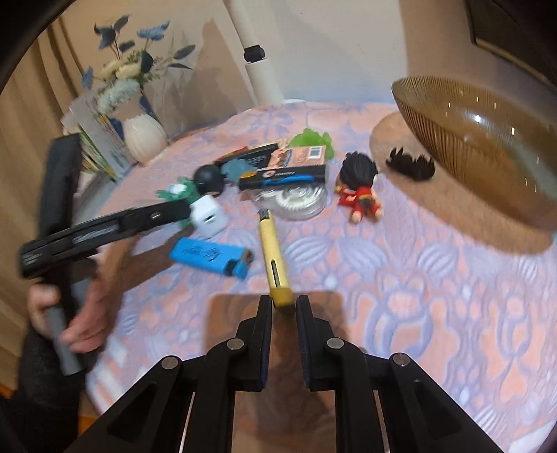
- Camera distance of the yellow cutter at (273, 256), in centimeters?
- 14.9 cm
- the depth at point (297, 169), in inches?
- 7.0 in
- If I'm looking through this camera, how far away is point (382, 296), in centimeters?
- 12.2 cm
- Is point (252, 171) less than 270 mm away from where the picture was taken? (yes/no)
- yes
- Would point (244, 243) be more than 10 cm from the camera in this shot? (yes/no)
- yes
